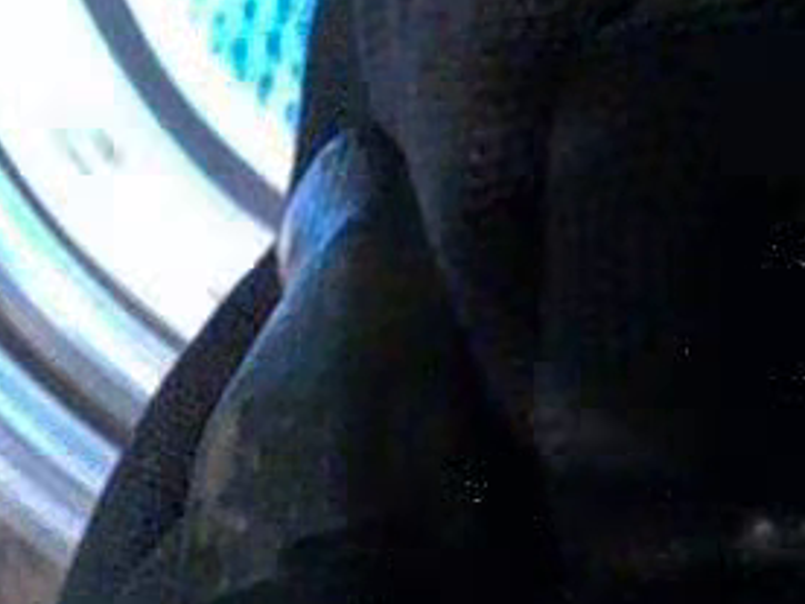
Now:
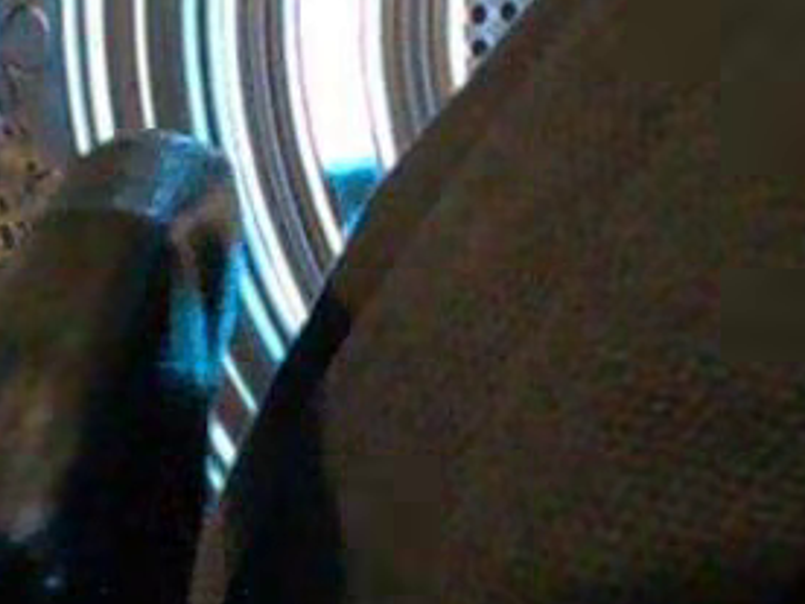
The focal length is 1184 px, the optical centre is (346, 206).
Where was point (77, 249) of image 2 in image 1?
on the gripper
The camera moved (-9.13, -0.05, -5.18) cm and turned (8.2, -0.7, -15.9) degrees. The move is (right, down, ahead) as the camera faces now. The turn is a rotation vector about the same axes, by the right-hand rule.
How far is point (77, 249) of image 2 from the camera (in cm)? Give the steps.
In image 1: it moves with the camera, so can't triangulate
Estimated depth ≈ 7.5 cm
